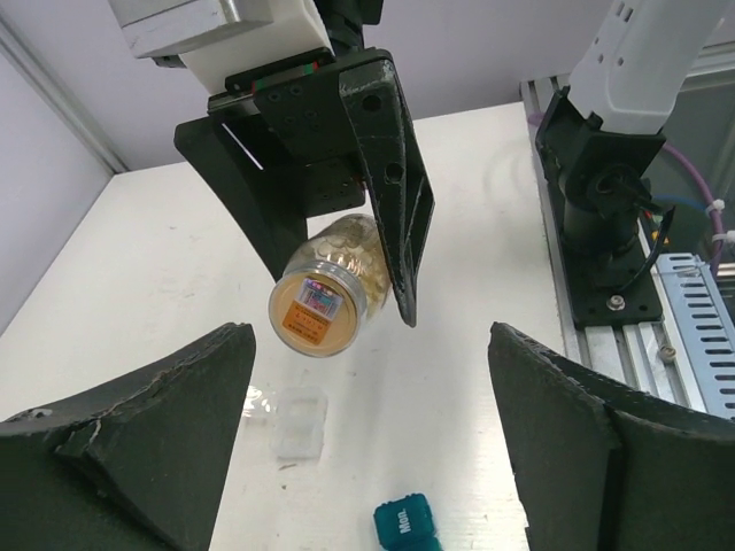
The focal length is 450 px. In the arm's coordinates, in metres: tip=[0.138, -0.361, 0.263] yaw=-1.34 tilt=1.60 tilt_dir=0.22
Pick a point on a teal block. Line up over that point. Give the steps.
Teal block: pixel (404, 526)
Spot straight below the gripper: (461, 518)
Gap right in the image ~ -0.037 m
Gap up in the image ~ -0.009 m
Image right, in the arm's axes = (cos(yaw), sin(yaw)) = (cos(-1.34), sin(-1.34)) = (0.229, -0.973)
Image up, in the arm's axes = (-sin(yaw), cos(yaw)) = (0.973, 0.229)
Move = gap right * image right + gap up * image up = -0.037 * (0.229, -0.973) + (-0.009) * (0.973, 0.229) = (-0.017, 0.034) m
Target = tip + move = (0.138, -0.361) + (-0.017, 0.034) = (0.121, -0.327) m
Distance to move = sqrt((-0.017)**2 + 0.034**2) = 0.038 m
Lined up before the move (within 0.02 m)? 0.038 >= 0.02, so no
